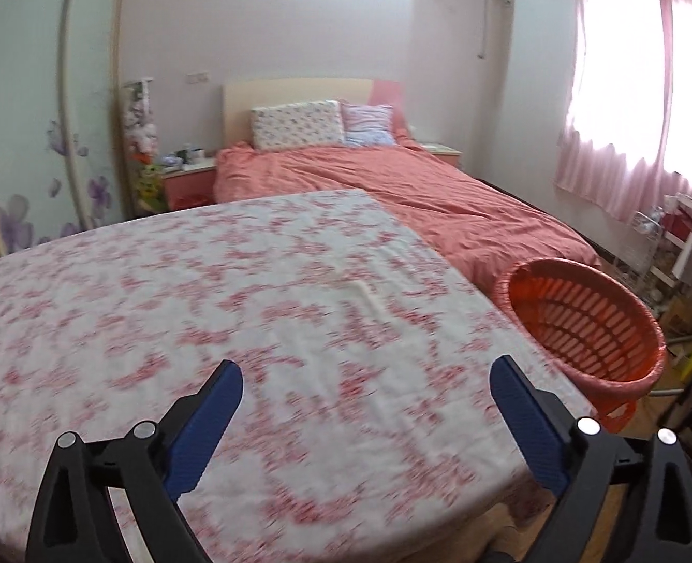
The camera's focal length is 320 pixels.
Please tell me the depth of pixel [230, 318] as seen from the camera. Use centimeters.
Approx. 31.0 centimeters

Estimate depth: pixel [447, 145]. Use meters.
Approx. 2.896 meters

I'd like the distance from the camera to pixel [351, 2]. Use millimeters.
Approx. 1871 millimeters

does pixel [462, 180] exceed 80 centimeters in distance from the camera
Yep

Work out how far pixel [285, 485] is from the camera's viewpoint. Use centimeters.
Approx. 17.5 centimeters

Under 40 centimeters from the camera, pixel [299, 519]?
Yep

